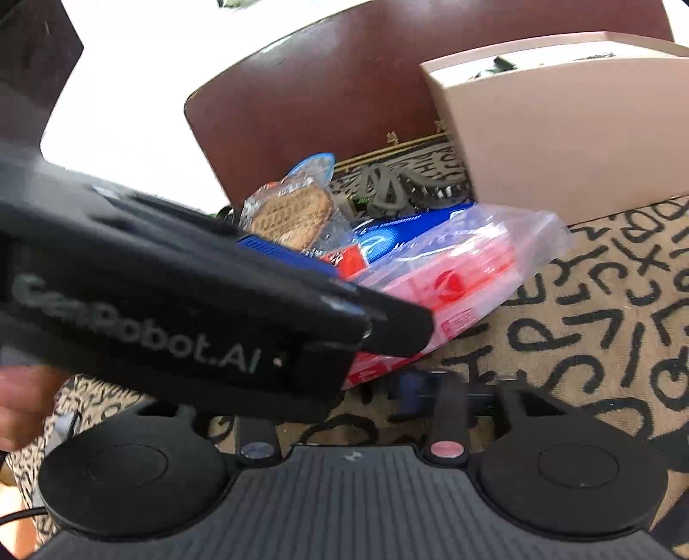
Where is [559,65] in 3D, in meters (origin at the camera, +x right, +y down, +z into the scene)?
(0.111, -0.116, 0.116)

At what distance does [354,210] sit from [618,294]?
0.219 meters

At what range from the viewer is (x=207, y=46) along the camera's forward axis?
0.371m

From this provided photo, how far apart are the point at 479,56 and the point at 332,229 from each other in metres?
0.323

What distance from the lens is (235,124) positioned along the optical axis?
438 mm

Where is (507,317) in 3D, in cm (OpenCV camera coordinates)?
(7.8, 1.8, 14.7)

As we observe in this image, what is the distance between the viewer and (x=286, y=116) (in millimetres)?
421

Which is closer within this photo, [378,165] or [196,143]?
[378,165]

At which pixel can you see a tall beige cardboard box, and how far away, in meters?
[560, 125], 0.139 meters

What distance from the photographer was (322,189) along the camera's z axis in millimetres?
246

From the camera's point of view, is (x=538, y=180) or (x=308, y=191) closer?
(x=538, y=180)

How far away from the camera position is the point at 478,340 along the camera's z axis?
14.5cm

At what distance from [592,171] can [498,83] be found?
8.4 centimetres

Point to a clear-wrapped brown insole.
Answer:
(293, 216)

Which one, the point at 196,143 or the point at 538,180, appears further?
the point at 196,143

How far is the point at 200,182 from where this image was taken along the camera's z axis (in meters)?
0.523

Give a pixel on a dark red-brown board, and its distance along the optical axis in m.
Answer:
(323, 86), 0.386 m

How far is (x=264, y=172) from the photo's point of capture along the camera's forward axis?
483 millimetres

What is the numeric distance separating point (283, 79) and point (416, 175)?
0.295 meters

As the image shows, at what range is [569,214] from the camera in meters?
0.175

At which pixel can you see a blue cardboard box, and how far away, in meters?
(388, 235), 0.209 meters
